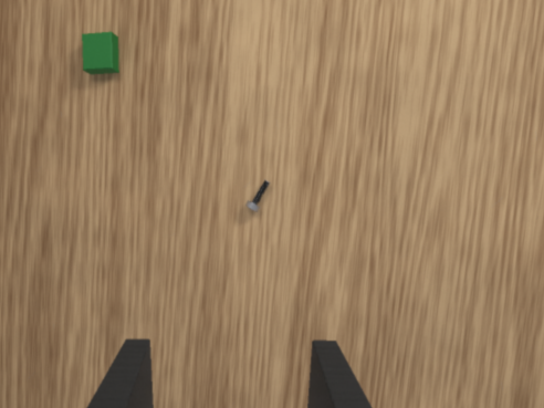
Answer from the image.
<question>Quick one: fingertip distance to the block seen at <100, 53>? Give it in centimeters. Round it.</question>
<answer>33 centimeters in a straight line.</answer>
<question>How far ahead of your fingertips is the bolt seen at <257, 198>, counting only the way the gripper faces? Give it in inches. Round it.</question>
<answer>10 inches or so.</answer>
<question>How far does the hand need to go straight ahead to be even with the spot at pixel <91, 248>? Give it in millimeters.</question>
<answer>Still 284 millimeters.</answer>
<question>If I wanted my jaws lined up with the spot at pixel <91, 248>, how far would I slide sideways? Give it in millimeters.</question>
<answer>My estimate is 123 millimeters to the left.</answer>
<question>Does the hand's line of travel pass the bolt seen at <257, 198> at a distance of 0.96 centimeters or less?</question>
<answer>no</answer>
